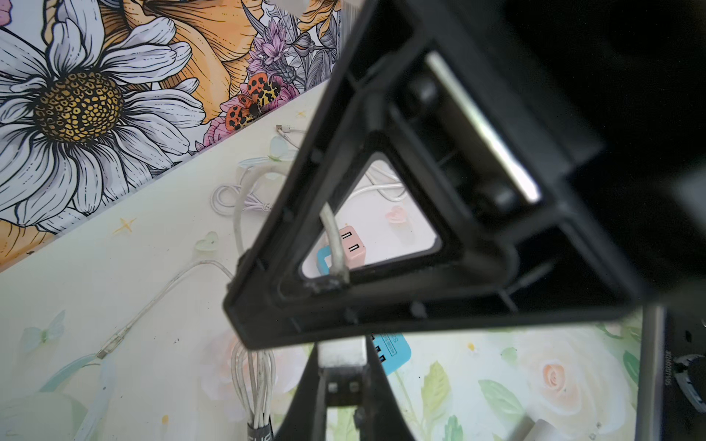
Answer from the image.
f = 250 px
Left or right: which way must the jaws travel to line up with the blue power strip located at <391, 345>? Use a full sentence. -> Horizontally, the blue power strip located at <391, 345> is offset from the gripper to the right.
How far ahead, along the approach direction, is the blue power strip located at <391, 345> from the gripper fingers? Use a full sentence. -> The along-axis distance from the fingertips to the blue power strip located at <391, 345> works out to 123 millimetres.
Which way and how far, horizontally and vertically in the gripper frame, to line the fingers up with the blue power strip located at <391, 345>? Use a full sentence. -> To center the blue power strip located at <391, 345> on the tool axis, the gripper moves 51 millimetres right and 161 millimetres down.
